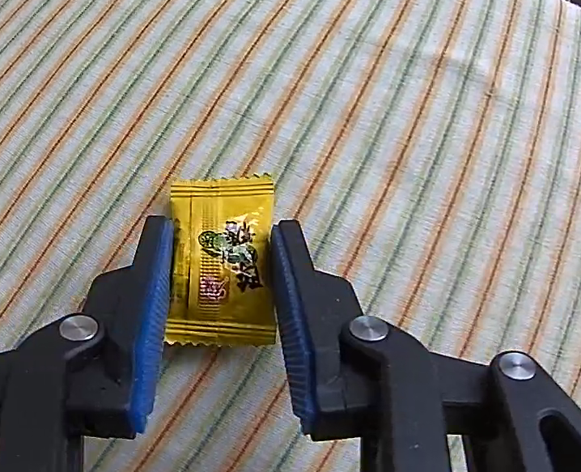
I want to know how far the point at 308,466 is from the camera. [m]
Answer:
About 0.117 m from the camera.
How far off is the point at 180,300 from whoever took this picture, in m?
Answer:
Roughly 0.119 m.
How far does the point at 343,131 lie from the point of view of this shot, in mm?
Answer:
Its depth is about 144 mm.
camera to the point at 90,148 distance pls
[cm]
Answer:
14.2 cm or so.
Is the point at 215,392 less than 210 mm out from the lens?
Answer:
Yes
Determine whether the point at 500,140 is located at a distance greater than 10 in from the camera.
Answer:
No
